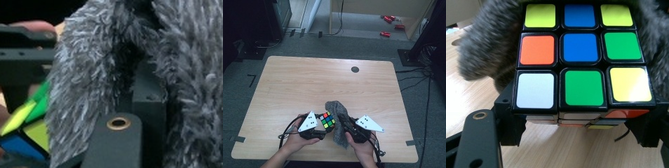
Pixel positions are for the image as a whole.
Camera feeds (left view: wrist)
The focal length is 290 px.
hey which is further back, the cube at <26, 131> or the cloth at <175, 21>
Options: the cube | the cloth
the cube
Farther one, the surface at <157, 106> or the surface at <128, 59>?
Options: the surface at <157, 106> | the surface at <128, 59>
the surface at <128, 59>
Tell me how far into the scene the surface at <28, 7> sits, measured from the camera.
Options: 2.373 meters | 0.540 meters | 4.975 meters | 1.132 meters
1.132 meters
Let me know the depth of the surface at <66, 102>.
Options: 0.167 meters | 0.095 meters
0.095 meters
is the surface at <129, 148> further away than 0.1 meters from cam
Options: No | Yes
No
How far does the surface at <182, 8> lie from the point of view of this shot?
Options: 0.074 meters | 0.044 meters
0.074 meters
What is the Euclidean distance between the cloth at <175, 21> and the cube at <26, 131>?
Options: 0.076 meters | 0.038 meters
0.076 meters
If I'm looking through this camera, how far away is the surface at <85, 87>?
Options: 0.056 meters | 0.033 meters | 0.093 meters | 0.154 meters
0.093 meters
